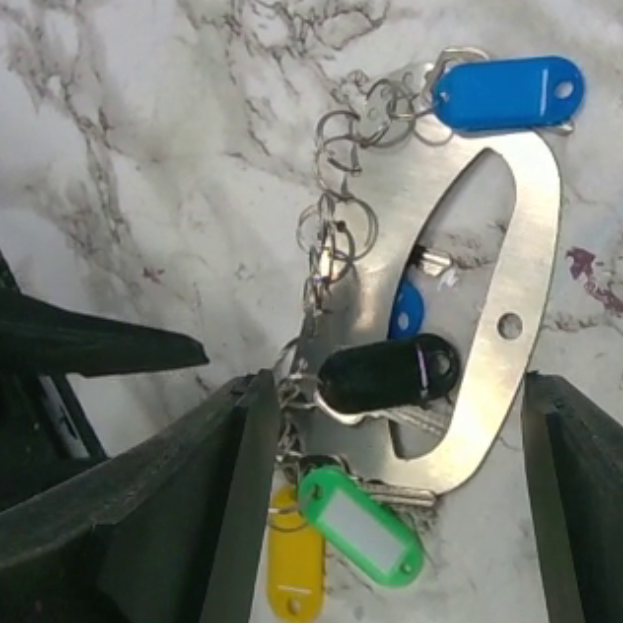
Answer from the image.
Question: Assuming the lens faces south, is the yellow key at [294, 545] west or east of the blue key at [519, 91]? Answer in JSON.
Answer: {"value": "east"}

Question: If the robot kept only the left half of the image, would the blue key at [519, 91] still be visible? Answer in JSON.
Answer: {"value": "no"}

